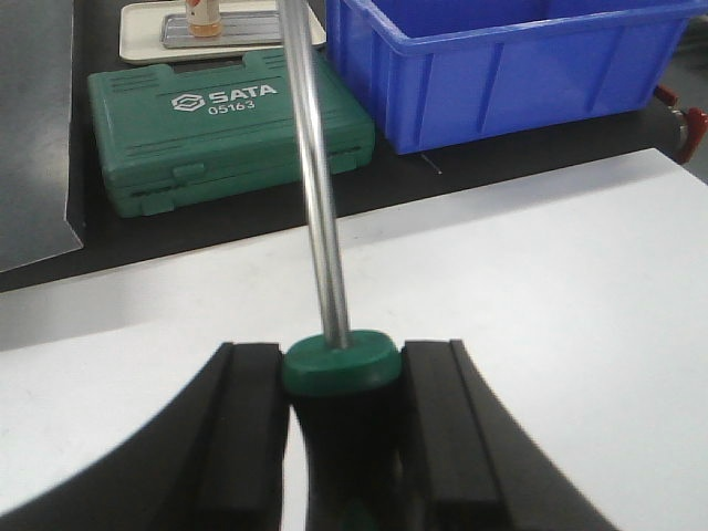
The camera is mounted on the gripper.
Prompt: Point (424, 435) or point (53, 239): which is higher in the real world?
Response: Point (424, 435)

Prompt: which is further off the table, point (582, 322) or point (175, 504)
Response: Point (175, 504)

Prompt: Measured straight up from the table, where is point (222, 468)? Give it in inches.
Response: 15.8 in

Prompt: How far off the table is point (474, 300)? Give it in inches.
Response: 0.0 in

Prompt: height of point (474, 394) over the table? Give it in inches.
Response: 15.6 in

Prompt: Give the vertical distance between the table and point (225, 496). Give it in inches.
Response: 15.9 in

